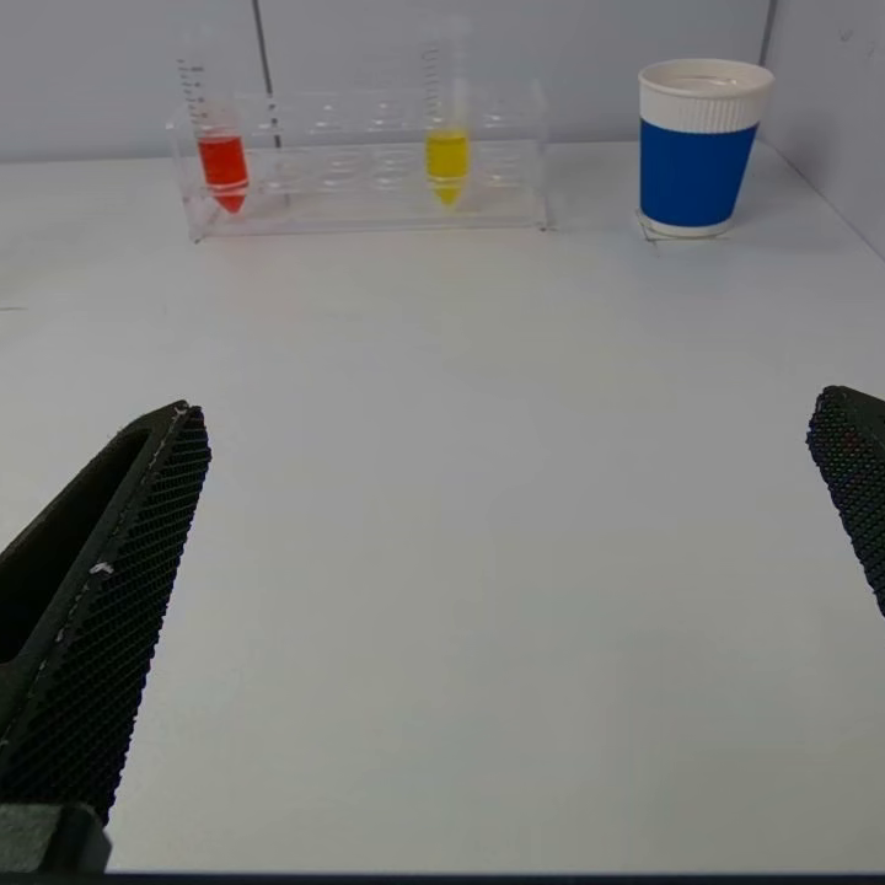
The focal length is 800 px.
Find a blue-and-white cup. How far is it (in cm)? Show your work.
Location: (701, 94)
Endpoints: (706, 59), (706, 235)
Size in pixels = 235 - 59 = 176 px
True size ≈ 10.7 cm
Depth = focal length · true size / size in pixels = 800 · 10.7 / 176 = 48.6 cm
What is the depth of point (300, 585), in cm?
29.0
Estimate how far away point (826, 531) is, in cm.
30.1
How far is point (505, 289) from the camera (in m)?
0.462
